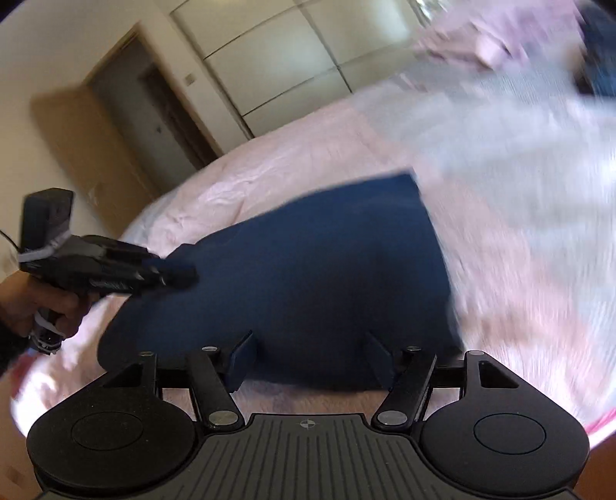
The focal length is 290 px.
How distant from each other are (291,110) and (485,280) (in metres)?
2.237

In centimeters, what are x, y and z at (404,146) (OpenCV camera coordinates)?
(14.3, -18.6, 40.7)

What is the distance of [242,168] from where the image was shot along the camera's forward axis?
3.193 ft

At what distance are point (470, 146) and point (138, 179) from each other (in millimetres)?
2769

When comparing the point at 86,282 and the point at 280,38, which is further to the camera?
the point at 280,38

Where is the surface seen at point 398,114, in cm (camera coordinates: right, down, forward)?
(19.8, -34.8, 57.6)

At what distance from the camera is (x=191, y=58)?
1.713 meters

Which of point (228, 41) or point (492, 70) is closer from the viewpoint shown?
point (492, 70)

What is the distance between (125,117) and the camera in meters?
2.794

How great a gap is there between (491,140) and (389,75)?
6.520ft

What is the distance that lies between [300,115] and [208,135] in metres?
0.796

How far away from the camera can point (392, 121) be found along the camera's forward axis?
1.821 feet

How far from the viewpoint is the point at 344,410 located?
0.132m

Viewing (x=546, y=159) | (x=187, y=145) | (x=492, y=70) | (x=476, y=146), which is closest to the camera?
(x=546, y=159)

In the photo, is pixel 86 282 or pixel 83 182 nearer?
pixel 86 282

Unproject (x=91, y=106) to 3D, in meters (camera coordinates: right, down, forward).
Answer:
(-2.116, -1.524, 1.805)

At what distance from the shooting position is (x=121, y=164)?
6.892 feet

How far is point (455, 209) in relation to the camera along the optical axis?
0.714 ft

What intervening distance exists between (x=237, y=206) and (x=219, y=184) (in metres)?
0.425

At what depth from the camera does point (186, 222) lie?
2.610 ft

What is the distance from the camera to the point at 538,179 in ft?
0.612

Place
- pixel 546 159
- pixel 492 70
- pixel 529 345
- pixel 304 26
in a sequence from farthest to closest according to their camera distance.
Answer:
1. pixel 304 26
2. pixel 492 70
3. pixel 546 159
4. pixel 529 345

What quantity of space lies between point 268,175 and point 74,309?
56.1 cm
